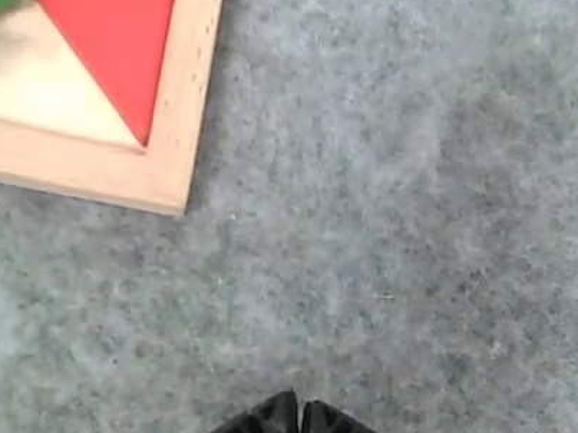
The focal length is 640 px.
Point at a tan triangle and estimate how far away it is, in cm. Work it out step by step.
Position in the image: (13, 70)
Opposite edges: (7, 119), (32, 3)
Apparent size = √((32 − 7)² + (119 − 3)²) = 119 px
Actual size ≈ 2.4 cm
Depth = focal length × actual size ÷ apparent size = 640 × 2.4 ÷ 119 = 12.9 cm
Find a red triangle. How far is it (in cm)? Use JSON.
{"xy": [109, 10], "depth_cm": 12.8}
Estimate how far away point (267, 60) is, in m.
0.15
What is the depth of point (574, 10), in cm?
16.8
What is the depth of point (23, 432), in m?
0.12
